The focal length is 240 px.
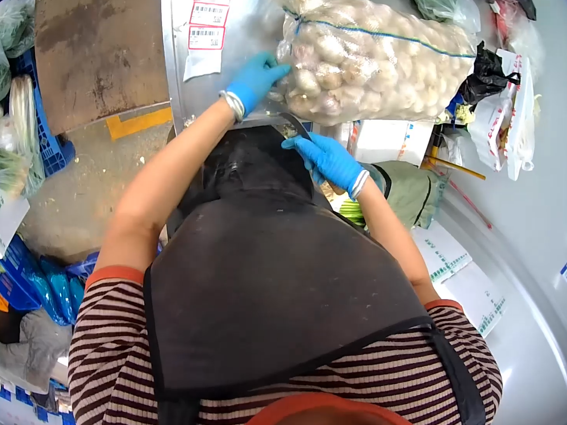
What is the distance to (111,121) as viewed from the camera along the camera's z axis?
946 mm

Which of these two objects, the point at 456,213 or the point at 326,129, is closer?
the point at 326,129

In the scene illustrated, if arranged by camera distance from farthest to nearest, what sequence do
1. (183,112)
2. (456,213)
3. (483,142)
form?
(456,213) > (483,142) > (183,112)

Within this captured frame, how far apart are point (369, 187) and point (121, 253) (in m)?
0.348

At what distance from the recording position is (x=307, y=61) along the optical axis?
1.052 ft

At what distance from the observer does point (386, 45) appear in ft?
0.939

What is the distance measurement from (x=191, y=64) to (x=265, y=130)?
0.266m

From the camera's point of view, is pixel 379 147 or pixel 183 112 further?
pixel 379 147

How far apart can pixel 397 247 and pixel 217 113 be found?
336mm

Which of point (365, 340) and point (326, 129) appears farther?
point (326, 129)

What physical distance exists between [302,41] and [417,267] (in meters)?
0.409

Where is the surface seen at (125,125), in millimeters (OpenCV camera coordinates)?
(-836, -468, 1008)

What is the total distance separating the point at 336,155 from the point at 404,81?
194mm

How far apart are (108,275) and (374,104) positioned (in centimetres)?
45.3

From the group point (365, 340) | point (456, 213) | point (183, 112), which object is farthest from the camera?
point (456, 213)

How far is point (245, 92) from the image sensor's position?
12.62 inches

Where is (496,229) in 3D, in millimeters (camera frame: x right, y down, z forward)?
(1847, 143, 1447)

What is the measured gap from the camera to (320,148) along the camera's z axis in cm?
38.1

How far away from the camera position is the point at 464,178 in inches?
58.50

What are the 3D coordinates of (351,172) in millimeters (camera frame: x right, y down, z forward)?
(108, -63, 363)

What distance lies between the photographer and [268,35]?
1.249 feet

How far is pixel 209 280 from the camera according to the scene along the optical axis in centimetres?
18.2

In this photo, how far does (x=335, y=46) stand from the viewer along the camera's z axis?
0.936 feet
